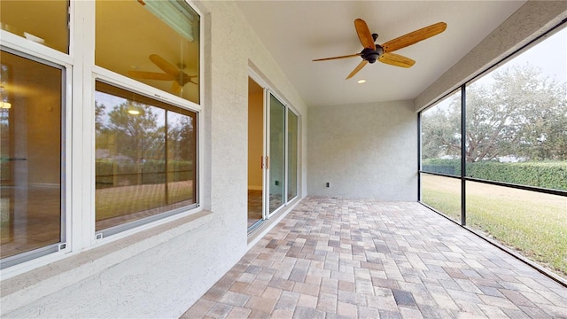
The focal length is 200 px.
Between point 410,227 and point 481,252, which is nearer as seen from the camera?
point 481,252

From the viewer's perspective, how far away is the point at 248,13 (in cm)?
229

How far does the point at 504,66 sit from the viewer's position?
2705 millimetres

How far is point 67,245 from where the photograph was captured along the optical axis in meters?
0.93

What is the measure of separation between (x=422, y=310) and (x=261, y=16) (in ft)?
10.5

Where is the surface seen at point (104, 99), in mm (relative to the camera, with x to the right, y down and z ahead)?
(-990, -330, 1124)

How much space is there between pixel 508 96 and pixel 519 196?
129cm

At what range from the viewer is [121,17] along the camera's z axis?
1.31 meters

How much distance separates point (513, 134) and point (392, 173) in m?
3.19

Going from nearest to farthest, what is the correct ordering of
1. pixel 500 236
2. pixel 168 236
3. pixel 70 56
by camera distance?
pixel 70 56 → pixel 168 236 → pixel 500 236

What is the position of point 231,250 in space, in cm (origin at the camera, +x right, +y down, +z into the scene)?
(-54, 94, 211)

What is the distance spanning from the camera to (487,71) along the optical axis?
2965mm

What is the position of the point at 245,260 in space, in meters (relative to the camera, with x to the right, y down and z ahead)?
(-0.43, 1.14, 2.31)

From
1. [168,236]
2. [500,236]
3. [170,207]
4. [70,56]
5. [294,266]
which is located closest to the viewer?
[70,56]

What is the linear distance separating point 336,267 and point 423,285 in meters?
0.79

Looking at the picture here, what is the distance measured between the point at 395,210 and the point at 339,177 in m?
1.82

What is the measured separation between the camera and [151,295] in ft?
4.10

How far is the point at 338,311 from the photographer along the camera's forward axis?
5.10ft

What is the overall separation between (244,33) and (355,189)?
5.02m

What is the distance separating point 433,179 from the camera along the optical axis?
4.85 metres

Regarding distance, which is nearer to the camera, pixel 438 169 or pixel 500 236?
pixel 500 236

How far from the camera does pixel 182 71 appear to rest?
172 centimetres

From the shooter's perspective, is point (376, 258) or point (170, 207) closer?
point (170, 207)
